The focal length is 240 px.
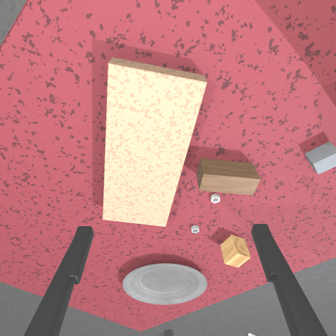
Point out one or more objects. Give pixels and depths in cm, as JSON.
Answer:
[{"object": "plate", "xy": [164, 284], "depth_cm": 52.6}, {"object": "box", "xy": [147, 138], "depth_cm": 27.5}, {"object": "nut", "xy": [215, 200], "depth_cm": 36.8}, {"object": "block", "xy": [227, 176], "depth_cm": 29.9}]

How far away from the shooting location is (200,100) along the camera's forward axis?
0.25 m

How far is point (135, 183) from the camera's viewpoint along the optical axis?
317 mm

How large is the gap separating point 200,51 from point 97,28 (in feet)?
0.34

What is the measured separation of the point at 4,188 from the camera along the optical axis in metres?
0.35

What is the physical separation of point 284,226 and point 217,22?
0.34 m

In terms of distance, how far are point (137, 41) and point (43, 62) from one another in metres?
0.10

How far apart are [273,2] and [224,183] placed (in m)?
0.19

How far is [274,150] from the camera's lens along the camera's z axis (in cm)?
31.6

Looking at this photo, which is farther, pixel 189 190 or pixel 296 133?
pixel 189 190

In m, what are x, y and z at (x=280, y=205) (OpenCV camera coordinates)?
(0.180, 0.060, 0.382)

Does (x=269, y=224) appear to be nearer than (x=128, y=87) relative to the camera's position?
No

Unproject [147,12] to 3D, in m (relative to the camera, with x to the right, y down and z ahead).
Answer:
(-0.019, -0.144, 0.221)

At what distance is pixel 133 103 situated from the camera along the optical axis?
0.817ft

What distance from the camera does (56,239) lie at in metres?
0.43

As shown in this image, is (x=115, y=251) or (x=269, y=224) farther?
(x=115, y=251)

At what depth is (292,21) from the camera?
0.23 metres

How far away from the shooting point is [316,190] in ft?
1.19
